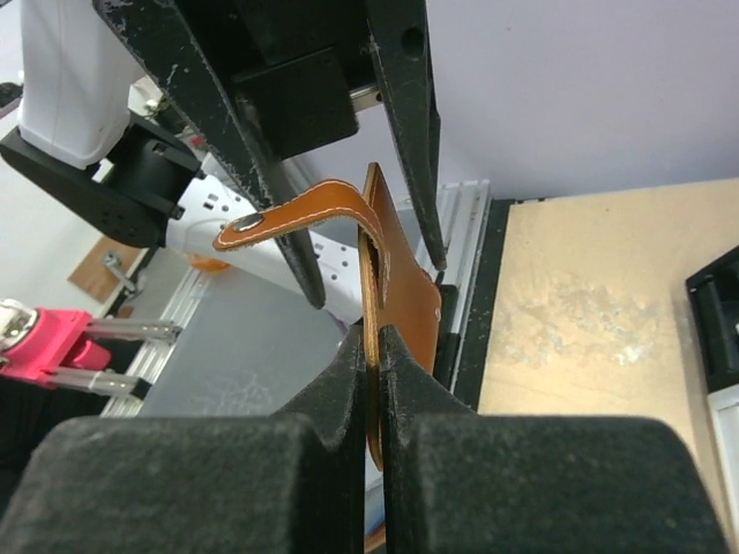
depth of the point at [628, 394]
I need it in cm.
43.4
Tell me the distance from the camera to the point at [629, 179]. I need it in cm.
59.7
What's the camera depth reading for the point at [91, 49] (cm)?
26.1
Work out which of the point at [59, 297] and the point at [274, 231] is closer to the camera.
point at [274, 231]
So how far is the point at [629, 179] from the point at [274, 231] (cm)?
60.7
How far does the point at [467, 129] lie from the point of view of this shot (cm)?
62.4
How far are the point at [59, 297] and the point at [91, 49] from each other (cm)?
249.8
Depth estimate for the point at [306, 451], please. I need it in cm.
3.9
